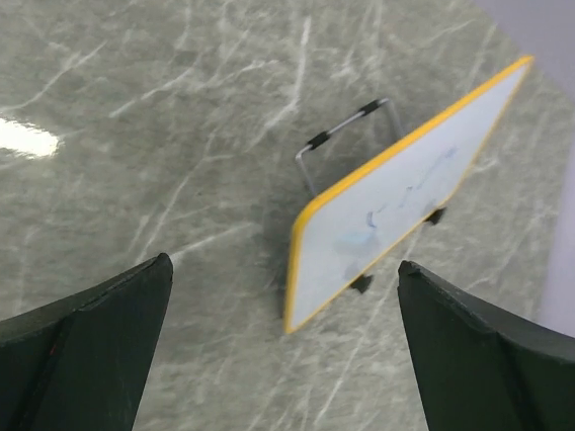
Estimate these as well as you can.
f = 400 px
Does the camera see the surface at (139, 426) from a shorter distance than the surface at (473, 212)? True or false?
true
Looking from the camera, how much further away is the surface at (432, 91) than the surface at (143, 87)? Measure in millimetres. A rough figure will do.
195
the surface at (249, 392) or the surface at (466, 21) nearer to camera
surface at (249, 392)
